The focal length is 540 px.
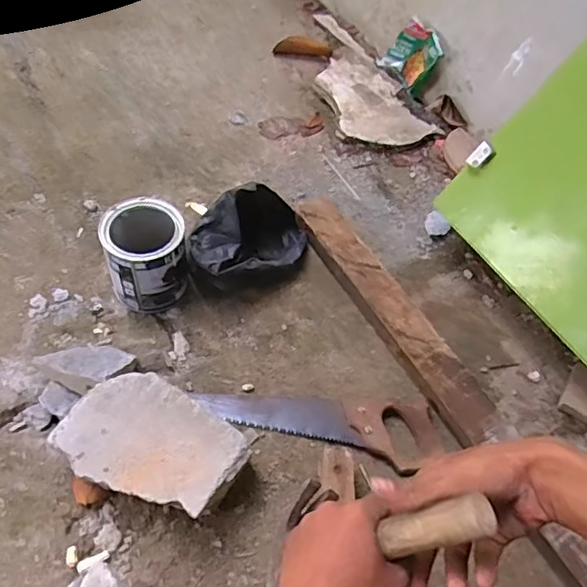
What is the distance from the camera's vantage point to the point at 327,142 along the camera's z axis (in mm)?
1028

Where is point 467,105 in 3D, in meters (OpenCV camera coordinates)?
(0.339, -0.364, 1.054)

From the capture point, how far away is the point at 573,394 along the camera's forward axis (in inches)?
30.05

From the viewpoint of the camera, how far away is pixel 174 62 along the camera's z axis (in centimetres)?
113.5

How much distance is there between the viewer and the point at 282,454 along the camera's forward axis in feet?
2.270

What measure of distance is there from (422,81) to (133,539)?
3.140 ft

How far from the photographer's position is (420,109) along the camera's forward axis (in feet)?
3.582

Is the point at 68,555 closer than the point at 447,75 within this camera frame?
Yes

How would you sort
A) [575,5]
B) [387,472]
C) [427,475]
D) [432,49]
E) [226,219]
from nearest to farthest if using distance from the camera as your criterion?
[427,475]
[387,472]
[226,219]
[575,5]
[432,49]

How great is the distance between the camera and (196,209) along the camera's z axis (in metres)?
0.905

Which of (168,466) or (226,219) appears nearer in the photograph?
(168,466)

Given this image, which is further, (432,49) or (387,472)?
(432,49)

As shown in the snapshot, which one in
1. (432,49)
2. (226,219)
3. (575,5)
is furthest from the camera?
(432,49)

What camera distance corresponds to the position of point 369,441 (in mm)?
698

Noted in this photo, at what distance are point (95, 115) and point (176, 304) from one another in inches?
18.02

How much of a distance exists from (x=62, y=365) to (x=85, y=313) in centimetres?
11.5

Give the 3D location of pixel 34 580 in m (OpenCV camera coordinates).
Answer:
(-0.282, 0.312, 0.590)

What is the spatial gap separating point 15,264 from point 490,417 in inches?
28.35

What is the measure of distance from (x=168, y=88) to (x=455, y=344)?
2.451ft

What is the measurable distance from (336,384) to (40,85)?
0.826 m

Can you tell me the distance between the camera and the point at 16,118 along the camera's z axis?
3.284 ft

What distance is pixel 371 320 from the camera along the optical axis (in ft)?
2.667

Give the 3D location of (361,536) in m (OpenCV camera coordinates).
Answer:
(0.050, 0.179, 0.400)
